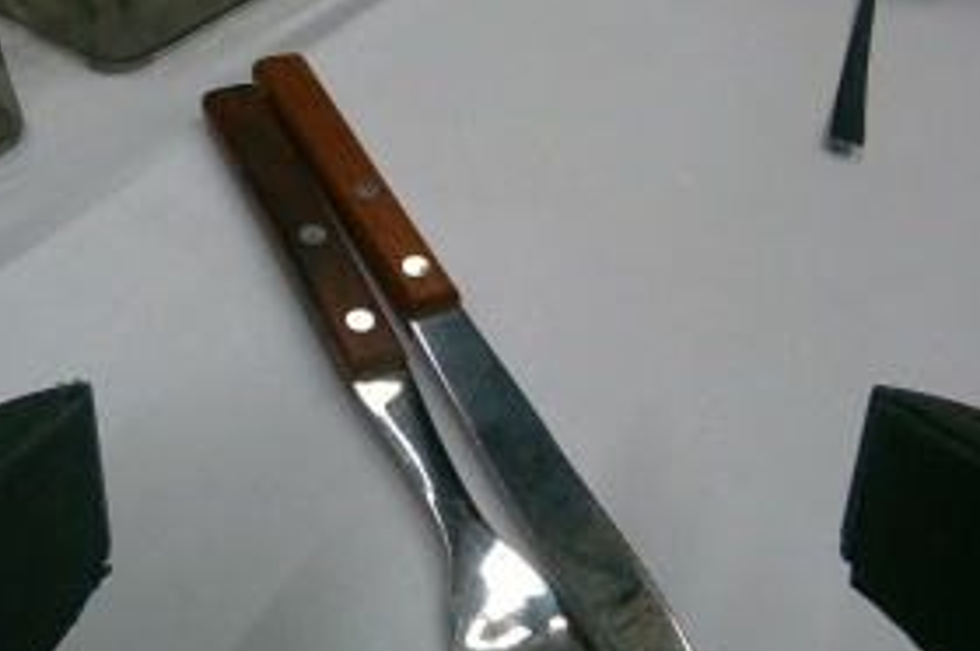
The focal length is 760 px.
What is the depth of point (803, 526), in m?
0.14
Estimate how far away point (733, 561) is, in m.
0.14
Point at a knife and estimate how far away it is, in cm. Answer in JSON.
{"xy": [593, 568], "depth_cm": 13.0}
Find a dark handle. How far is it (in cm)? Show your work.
Location: (309, 246)
Opposite edges: (274, 246), (330, 217)
Apparent span = √((330 − 274)² + (246 − 217)²) = 63 px
True span ≈ 1.4 cm
Depth = focal length × true span ÷ apparent span = 760 × 1.4 ÷ 63 = 16.9 cm
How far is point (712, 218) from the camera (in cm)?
20.2
